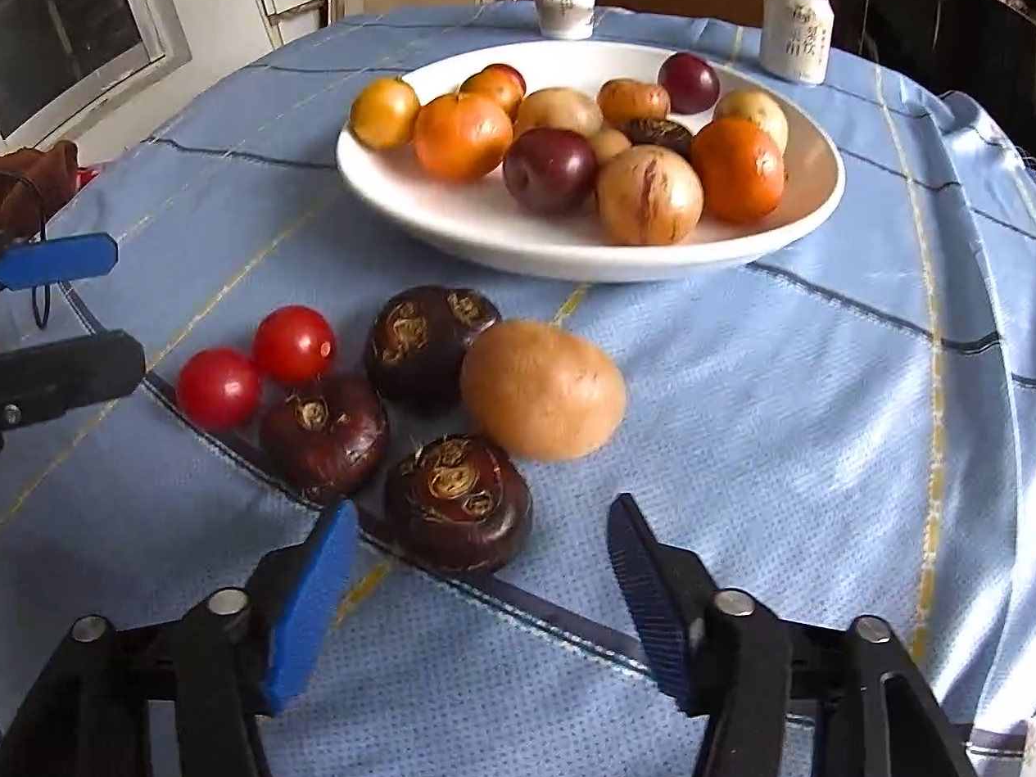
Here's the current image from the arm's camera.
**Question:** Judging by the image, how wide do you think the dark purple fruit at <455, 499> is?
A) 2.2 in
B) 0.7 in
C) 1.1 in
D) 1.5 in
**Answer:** D)

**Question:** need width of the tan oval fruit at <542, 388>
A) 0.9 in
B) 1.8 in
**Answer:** B)

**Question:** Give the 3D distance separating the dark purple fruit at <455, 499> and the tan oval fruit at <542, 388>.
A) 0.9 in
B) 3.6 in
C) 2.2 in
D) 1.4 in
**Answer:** D)

